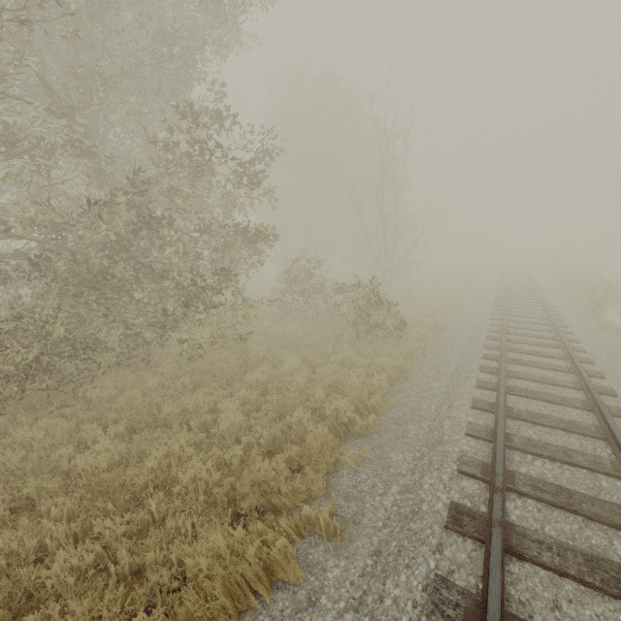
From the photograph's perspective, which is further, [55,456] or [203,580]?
[55,456]

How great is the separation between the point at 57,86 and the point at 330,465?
12650 mm

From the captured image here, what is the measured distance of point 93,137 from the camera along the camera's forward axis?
367 inches

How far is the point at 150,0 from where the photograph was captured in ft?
23.7

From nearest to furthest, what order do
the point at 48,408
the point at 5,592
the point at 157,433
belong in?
the point at 5,592 → the point at 157,433 → the point at 48,408

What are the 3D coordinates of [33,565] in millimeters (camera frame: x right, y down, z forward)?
(-3304, 3038, 3703)

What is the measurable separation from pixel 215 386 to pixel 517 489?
6.39 meters

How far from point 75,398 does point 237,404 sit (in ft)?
12.8

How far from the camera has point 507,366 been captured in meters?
7.92

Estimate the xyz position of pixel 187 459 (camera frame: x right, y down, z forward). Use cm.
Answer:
(-212, 257, 536)

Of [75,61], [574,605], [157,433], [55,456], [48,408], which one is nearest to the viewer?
[574,605]

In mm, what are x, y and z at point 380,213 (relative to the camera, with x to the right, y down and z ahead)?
(3915, -5373, 17281)

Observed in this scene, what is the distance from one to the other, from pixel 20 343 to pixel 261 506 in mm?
6237

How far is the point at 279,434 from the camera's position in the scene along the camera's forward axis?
5.70m

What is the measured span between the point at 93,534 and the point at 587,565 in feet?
18.9

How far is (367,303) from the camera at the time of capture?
1152cm

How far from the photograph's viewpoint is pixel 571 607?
272cm

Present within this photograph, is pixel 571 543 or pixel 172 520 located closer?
pixel 571 543

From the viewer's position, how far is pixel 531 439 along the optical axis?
4934mm

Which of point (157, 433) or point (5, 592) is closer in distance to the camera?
point (5, 592)

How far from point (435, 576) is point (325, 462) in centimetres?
214

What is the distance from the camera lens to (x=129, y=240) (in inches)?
293
